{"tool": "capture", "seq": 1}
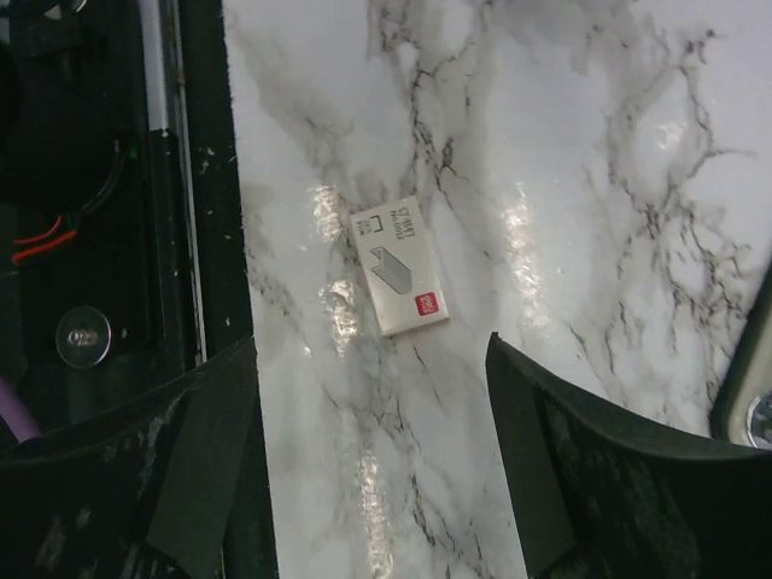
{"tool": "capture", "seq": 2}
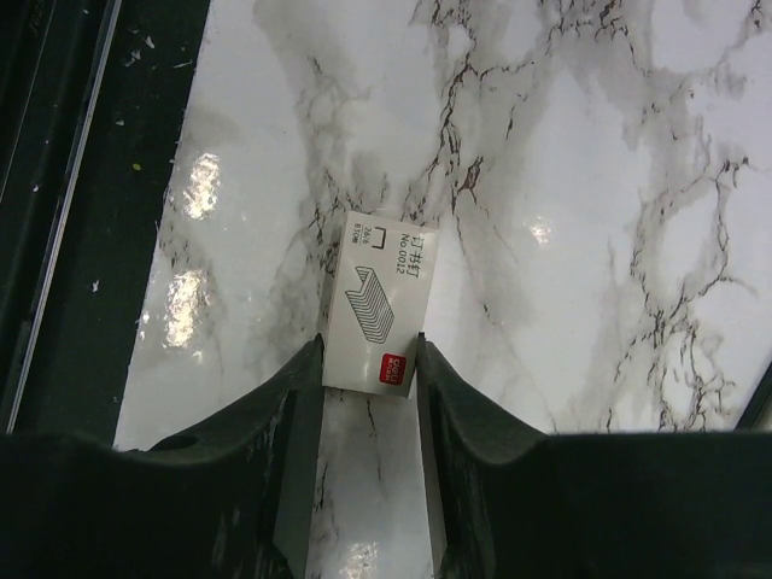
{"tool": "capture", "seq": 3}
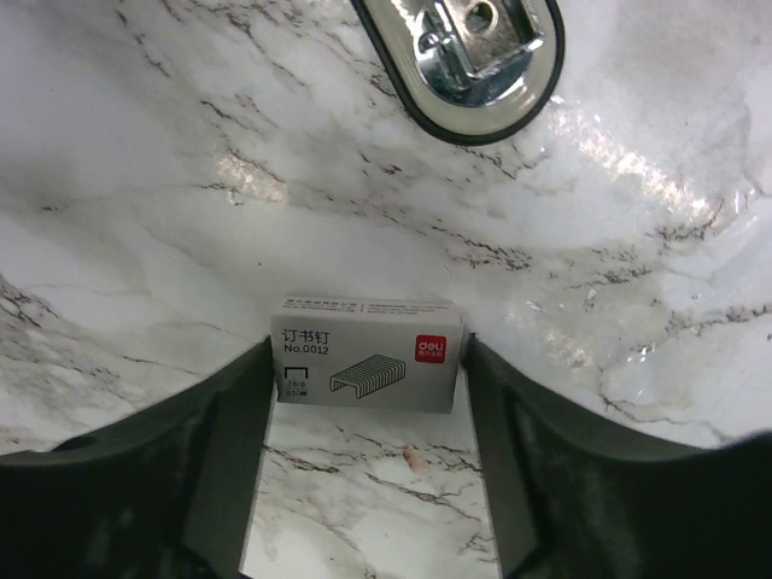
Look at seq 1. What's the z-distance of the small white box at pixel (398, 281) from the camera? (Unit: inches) 7.8
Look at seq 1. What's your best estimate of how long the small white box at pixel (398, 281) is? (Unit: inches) 2.1
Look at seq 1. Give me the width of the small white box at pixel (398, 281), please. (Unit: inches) 1.1
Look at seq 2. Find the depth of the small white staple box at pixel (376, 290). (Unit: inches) 5.7
